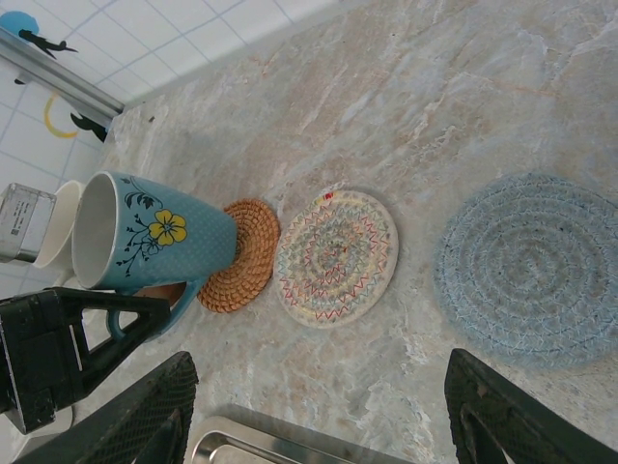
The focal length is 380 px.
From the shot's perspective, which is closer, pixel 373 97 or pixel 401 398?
pixel 401 398

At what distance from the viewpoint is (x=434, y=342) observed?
0.224 metres

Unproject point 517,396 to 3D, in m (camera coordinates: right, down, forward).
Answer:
(0.037, 0.030, 0.067)

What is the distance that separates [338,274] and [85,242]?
0.194 metres

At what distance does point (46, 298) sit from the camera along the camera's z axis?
206 millimetres

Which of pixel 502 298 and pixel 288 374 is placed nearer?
pixel 502 298

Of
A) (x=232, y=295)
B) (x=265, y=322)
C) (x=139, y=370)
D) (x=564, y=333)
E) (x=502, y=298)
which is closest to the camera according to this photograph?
(x=564, y=333)

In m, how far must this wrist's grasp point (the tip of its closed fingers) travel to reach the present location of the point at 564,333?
0.151

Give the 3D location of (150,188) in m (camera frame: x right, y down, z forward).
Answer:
(-0.114, -0.031, 0.265)

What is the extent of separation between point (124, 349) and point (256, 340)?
0.098 m

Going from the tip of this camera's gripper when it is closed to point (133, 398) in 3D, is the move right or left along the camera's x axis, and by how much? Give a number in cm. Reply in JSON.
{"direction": "left", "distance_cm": 3.5}

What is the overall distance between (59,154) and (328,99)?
0.530 meters

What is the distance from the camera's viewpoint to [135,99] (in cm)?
67.2

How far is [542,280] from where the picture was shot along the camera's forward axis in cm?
19.7

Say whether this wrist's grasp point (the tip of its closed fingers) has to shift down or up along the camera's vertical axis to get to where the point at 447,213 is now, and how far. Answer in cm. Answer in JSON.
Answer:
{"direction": "up", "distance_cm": 4.7}

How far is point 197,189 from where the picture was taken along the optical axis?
0.426 metres

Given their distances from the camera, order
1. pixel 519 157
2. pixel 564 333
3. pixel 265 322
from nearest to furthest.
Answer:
pixel 564 333
pixel 519 157
pixel 265 322

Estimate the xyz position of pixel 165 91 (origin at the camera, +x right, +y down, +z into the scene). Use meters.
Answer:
(-0.238, -0.229, 0.609)

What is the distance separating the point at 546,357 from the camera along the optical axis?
0.184m

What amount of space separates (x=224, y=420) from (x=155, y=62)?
52.7 centimetres

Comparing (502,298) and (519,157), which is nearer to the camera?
(502,298)

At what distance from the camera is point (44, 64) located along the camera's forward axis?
1.961ft

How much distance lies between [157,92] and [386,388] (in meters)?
0.600

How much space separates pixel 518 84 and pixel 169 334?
1.182 feet

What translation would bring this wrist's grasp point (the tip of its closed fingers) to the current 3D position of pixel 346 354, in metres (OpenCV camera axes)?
(0.021, 0.047, 0.160)

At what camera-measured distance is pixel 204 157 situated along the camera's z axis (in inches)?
17.36

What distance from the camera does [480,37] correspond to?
10.87 inches
